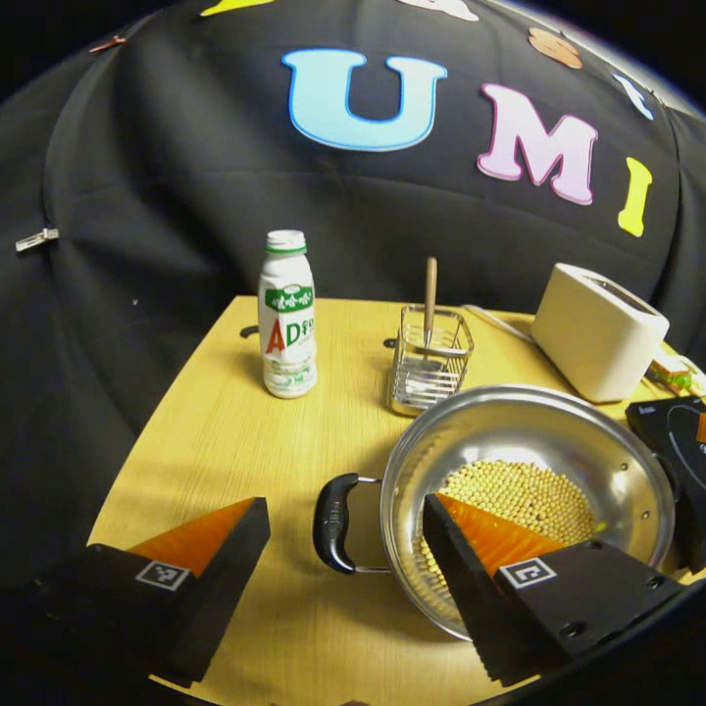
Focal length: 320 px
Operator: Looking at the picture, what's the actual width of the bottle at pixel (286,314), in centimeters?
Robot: 5.3 centimeters.
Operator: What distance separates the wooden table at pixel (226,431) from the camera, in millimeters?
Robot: 295 millimeters.
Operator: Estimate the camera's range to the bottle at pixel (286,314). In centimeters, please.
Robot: 28.7 centimeters.
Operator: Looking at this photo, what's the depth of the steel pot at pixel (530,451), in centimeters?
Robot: 27.5 centimeters.
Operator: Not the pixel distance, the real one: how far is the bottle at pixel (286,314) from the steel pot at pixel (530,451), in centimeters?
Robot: 28.8 centimeters.
